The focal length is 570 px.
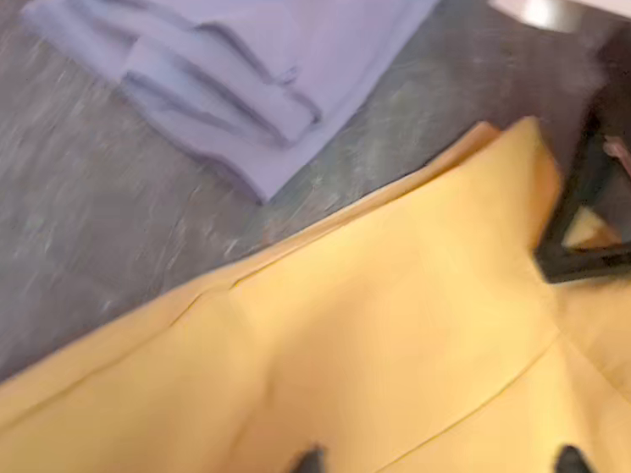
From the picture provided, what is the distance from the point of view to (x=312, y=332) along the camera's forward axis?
269 mm

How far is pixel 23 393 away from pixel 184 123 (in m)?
0.14

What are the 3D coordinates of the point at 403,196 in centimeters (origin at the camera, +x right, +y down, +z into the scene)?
(4.3, -1.8, 27.1)

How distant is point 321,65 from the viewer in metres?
0.30

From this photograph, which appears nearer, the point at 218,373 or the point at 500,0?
the point at 500,0

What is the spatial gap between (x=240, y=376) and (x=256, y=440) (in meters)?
0.03

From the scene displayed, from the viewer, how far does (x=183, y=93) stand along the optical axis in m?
0.33

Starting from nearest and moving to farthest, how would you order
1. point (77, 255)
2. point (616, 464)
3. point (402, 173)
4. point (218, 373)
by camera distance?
1. point (616, 464)
2. point (218, 373)
3. point (402, 173)
4. point (77, 255)

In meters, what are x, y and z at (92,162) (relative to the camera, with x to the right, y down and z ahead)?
(-0.122, -0.042, 0.358)

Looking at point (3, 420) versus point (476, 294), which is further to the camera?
point (3, 420)

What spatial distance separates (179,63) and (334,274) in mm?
145

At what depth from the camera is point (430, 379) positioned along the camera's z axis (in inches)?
9.58

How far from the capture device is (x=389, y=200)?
0.28 m

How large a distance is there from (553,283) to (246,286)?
0.458 feet

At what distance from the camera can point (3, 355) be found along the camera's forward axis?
1.064 feet

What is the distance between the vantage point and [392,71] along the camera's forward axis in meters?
0.32

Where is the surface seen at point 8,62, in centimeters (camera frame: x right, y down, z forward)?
(-19.5, -11.0, 41.5)

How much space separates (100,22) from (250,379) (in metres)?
0.23

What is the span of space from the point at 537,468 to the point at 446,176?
4.83 inches

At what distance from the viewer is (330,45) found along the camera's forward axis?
304 mm

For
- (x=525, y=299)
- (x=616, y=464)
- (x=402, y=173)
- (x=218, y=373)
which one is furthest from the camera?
(x=402, y=173)

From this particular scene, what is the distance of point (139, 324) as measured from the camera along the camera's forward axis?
0.30 meters
